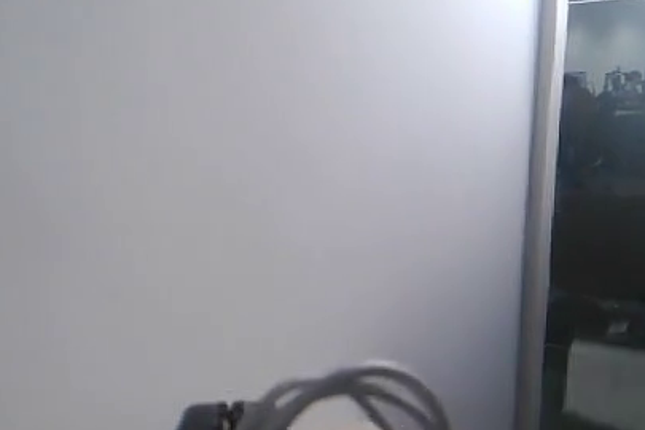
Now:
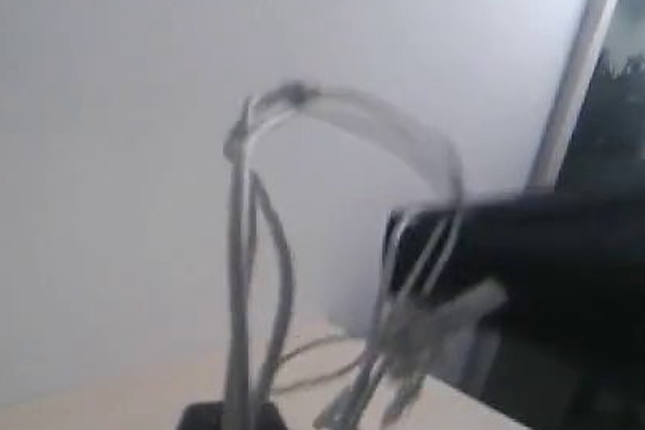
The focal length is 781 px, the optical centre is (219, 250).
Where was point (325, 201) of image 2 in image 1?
[322, 300]
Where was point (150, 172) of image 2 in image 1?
[146, 314]
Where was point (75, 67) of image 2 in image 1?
[55, 236]
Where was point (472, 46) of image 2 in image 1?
[428, 126]
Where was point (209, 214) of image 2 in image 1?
[211, 339]
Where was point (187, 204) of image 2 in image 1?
[187, 335]
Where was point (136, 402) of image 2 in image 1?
out of view
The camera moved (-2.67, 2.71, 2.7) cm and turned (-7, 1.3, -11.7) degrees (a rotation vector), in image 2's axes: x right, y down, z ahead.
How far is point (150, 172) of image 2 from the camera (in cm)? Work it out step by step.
In image 1: (146, 314)
Lens distortion: small
With the camera's turn undone = (146, 314) rotated by (7, -1.3, 11.7) degrees = (127, 201)
Parallax in y = 201 - 172 = 29 px
Pixels from centre = 201 - 250 = -49 px
Depth = (focal length * move down - pixels from centre * move ahead) / parallax = (781 * 2.71 - (-49) * 2.7) / 29 = (2116.51 - (-132.3)) / 29 = 2248.81 / 29 = 77.5 cm
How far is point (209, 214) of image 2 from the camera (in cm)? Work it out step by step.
In image 1: (211, 339)
Lens distortion: small
With the camera's turn undone = (211, 339) rotated by (7, -1.3, 11.7) degrees = (185, 239)
Parallax in y = 239 - 214 = 25 px
Pixels from centre = 239 - 250 = -11 px
Depth = (focal length * move down - pixels from centre * move ahead) / parallax = (781 * 2.71 - (-11) * 2.7) / 25 = (2116.51 - (-29.7)) / 25 = 2146.21 / 25 = 85.8 cm
